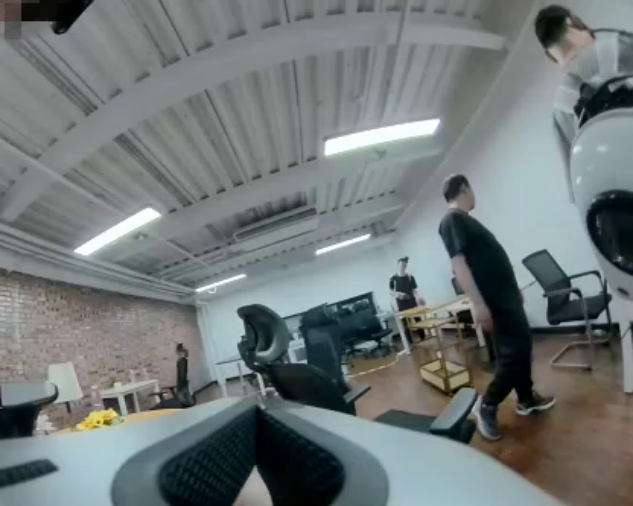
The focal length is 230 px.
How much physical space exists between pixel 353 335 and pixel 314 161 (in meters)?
3.16

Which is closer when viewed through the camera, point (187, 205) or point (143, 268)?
point (187, 205)

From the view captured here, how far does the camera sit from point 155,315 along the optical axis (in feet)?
12.04

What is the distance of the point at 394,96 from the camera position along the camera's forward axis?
7.768 ft

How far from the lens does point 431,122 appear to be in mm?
2084

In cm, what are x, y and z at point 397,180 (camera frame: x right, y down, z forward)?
(144.0, -127.4, 406.1)

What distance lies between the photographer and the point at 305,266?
5.02 metres

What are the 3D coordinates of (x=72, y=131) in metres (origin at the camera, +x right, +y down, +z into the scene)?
(-1.904, -1.126, 1.134)

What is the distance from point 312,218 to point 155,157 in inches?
93.87

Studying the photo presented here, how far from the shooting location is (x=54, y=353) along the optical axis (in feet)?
4.62

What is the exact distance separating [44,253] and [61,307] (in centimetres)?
79.7

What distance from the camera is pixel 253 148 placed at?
2.40 m

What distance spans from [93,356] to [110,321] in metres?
0.67

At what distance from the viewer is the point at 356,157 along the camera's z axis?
295.2cm

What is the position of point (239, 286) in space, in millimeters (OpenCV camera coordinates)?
(-1685, 731, 4841)

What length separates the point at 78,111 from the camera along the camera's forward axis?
3.458ft

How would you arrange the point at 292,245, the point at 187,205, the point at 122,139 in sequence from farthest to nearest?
the point at 292,245 > the point at 187,205 > the point at 122,139

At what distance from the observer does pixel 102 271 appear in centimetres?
239.7

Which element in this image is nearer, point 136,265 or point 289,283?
point 136,265

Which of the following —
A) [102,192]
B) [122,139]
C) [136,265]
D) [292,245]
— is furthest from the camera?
[292,245]

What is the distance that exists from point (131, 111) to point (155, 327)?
3.86 metres

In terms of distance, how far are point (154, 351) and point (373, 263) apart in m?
4.79
